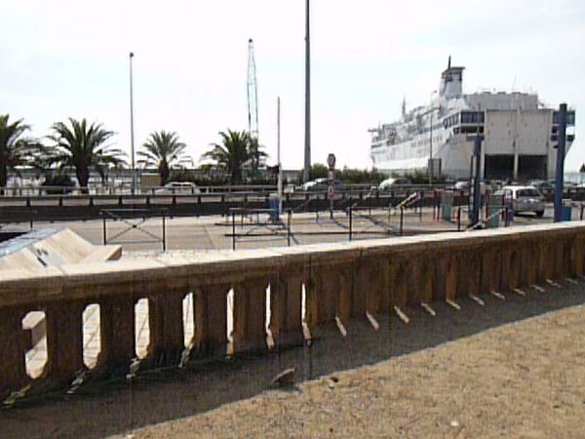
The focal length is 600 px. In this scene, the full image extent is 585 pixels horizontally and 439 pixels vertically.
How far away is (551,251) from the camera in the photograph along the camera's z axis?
8513 millimetres

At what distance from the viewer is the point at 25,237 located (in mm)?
9293

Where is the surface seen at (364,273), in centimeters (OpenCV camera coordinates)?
(75, 56, 623)

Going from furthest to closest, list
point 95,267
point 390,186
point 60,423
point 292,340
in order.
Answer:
point 390,186 > point 292,340 > point 95,267 > point 60,423

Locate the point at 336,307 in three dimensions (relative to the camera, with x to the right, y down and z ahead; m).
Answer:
(0.46, 0.91, 6.14)

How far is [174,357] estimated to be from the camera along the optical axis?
4959 millimetres

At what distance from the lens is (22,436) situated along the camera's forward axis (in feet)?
12.2

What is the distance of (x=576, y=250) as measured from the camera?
8868 millimetres

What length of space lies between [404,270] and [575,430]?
2.88 m

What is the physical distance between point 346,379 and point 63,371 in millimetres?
2173

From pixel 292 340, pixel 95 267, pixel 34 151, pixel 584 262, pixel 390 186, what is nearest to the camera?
pixel 95 267

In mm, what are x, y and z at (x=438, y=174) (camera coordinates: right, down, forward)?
(18929, -5884, 77812)

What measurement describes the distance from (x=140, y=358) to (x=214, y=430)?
1.32 m

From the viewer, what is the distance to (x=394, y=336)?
19.2 feet

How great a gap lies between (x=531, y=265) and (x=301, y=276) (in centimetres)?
405

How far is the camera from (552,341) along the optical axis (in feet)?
19.2

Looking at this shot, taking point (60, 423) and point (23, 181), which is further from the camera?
point (23, 181)

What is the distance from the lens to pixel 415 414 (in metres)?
4.17

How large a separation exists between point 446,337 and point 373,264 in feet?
3.35

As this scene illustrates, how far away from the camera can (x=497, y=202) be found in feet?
84.8

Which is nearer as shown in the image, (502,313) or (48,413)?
(48,413)

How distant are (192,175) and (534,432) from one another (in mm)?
53799

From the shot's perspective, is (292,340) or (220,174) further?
(220,174)
